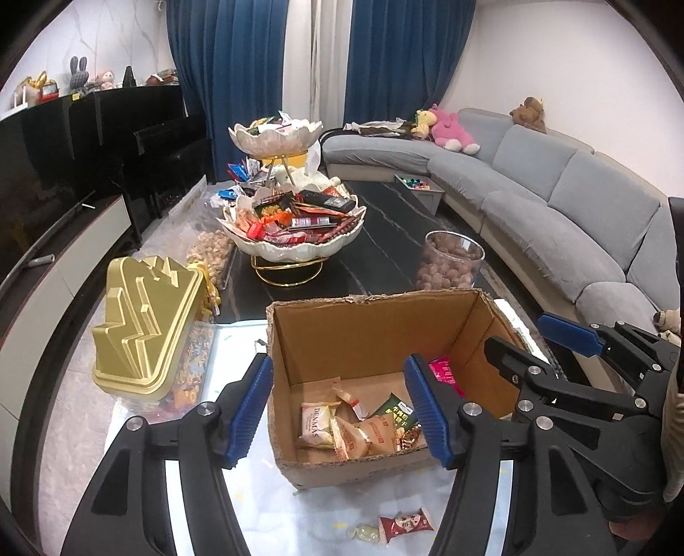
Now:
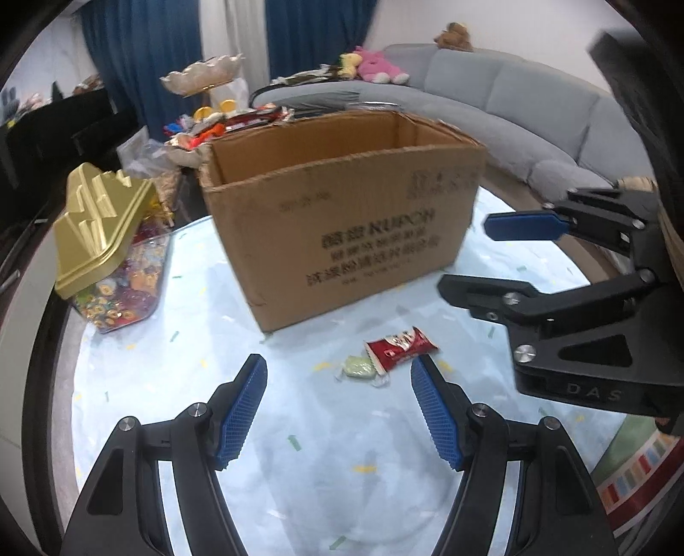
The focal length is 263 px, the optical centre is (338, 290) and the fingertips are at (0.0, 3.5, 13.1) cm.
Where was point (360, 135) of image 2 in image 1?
[436, 313]
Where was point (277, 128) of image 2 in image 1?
[350, 304]
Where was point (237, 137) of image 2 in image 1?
[304, 305]
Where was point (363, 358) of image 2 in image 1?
[374, 527]
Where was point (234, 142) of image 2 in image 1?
[301, 310]
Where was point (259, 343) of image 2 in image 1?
[292, 494]
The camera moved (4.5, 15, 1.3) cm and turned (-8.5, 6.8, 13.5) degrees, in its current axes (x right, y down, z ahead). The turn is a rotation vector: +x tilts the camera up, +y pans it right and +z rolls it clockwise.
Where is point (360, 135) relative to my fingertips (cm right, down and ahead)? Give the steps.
In image 1: (436, 313)
Lens distortion: too large to triangulate
Depth ~ 27.7 cm
Right of the camera ~ 2.6 cm
Down from the camera ~ -18.7 cm
Offset = (right, down, depth) - fingertips = (2.6, -18.7, 27.7) - (0.0, 3.5, 13.1) = (2.6, -22.2, 14.6) cm
If I closed now, would that point be between the fingertips? no
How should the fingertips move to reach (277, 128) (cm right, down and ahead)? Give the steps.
In image 1: (350, 304)
Lens distortion: too large to triangulate
Depth ~ 23.7 cm
Right of the camera ~ -6.5 cm
Down from the camera ~ -17.3 cm
Offset = (right, down, depth) - fingertips = (-6.5, -17.3, 23.7) - (0.0, 3.5, 13.1) = (-6.5, -20.8, 10.6) cm
If I closed now, would that point be between the fingertips? no
